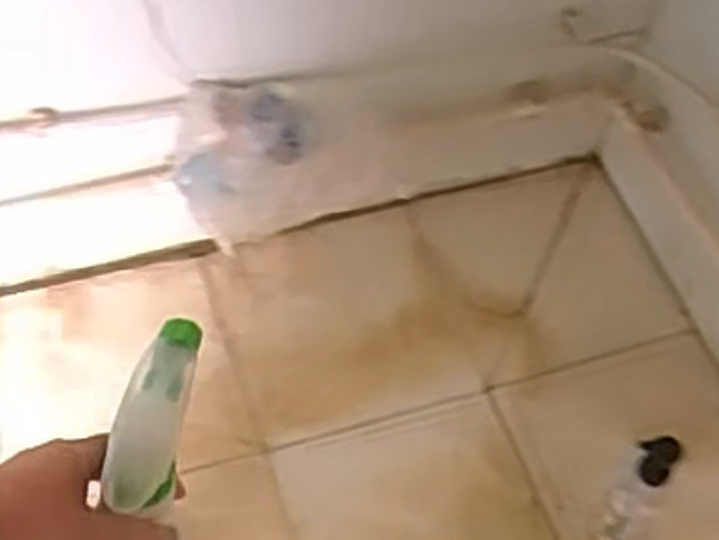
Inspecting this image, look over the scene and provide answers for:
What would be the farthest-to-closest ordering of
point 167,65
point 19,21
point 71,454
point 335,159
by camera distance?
point 335,159, point 167,65, point 19,21, point 71,454

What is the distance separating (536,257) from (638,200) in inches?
6.19

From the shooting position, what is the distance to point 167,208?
1443mm

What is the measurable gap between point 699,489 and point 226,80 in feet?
2.489

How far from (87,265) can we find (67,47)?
1.220ft

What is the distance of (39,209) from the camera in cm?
139.6

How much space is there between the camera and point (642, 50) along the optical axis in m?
1.497

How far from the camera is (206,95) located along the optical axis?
1335 mm

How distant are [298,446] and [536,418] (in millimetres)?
315

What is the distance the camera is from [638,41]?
150.2cm

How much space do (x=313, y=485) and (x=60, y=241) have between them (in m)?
0.441

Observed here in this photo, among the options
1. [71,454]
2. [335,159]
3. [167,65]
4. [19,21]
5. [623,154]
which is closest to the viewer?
[71,454]

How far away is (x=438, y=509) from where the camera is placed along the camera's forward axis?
1423 mm

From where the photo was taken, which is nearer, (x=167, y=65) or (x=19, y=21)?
(x=19, y=21)

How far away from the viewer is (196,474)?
1403mm

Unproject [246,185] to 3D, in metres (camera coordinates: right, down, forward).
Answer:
(-0.134, -0.100, 1.378)

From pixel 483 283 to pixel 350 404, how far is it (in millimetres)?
253

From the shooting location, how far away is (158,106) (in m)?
1.326

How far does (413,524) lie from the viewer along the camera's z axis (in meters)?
1.411

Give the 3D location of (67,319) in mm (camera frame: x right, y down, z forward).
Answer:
(-385, 65, 1520)

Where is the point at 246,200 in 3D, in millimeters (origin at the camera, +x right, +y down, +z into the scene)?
(-138, -85, 1417)

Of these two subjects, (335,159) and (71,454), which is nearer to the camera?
(71,454)

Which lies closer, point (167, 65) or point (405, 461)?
point (167, 65)
